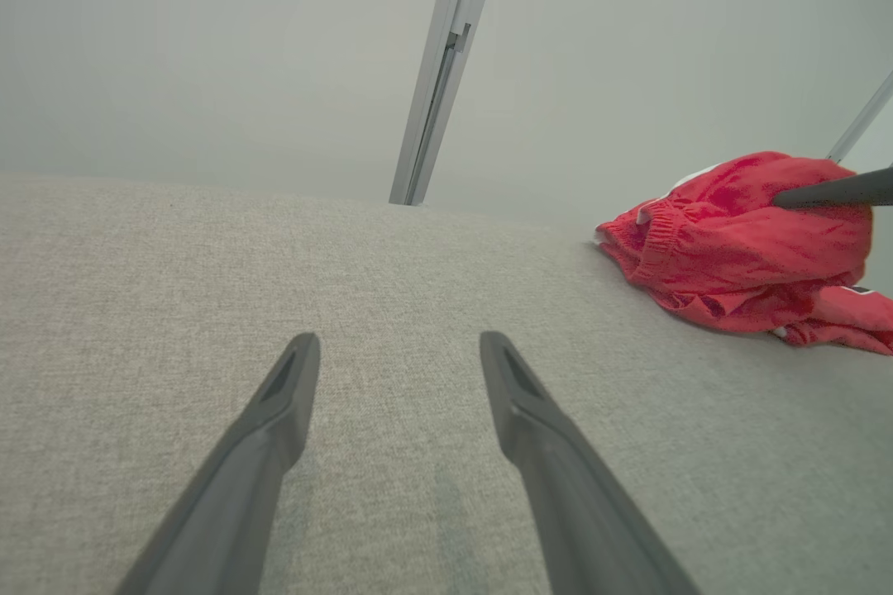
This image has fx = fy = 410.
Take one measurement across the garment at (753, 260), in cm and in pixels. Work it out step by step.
Real span ≈ 12.4 cm
Edges: (706, 170), (787, 324)
Apparent span = sqrt((787 - 706)^2 + (324 - 170)^2) = 174 px
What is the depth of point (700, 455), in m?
0.18
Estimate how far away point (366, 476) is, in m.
0.13
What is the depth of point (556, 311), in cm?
24.0
